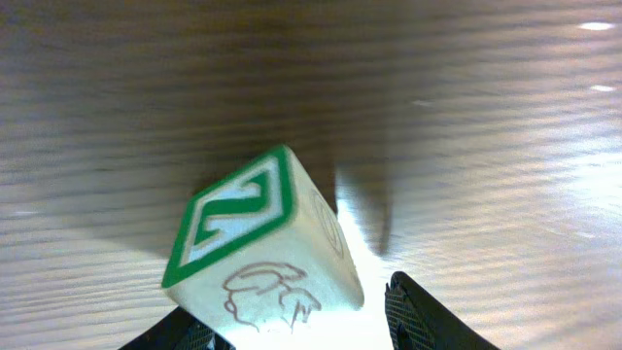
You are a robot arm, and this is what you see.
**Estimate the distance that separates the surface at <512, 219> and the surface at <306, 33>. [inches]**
Approximately 3.5in.

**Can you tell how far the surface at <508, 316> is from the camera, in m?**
Roughly 0.133m.

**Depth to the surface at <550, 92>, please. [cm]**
It's about 8.0cm away.

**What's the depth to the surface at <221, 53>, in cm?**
Around 6.4cm.

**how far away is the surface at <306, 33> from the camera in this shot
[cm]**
6.5cm.

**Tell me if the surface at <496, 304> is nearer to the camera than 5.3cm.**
No.

